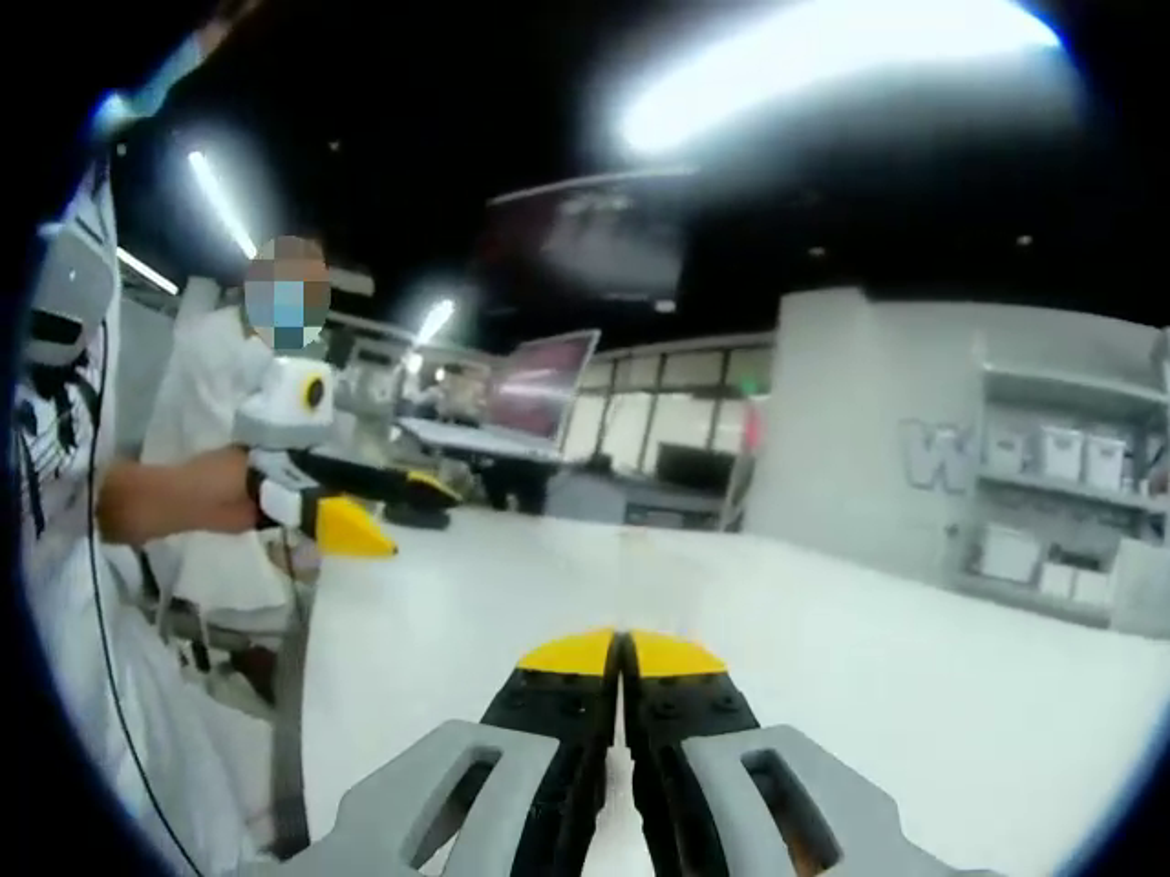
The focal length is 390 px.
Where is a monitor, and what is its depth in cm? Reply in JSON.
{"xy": [534, 382], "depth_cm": 82.2}
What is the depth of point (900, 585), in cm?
75.3
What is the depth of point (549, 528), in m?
0.675
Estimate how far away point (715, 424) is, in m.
3.948
